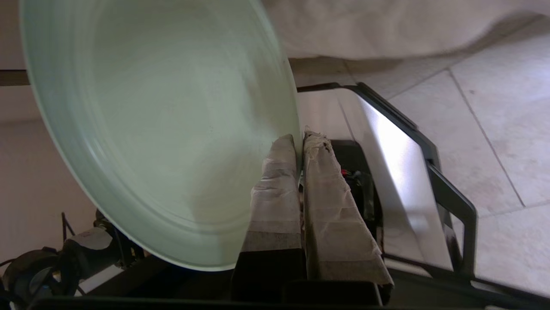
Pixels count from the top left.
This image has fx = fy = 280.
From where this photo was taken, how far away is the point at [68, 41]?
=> That's 17.4 cm.
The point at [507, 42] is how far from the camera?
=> It's about 53.4 cm away.
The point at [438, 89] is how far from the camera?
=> Depth: 61.5 cm.
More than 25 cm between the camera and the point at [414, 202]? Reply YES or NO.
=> YES.
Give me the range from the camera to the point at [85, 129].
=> I'd estimate 20.2 cm.
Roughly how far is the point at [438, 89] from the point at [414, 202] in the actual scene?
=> They're about 30.2 cm apart.
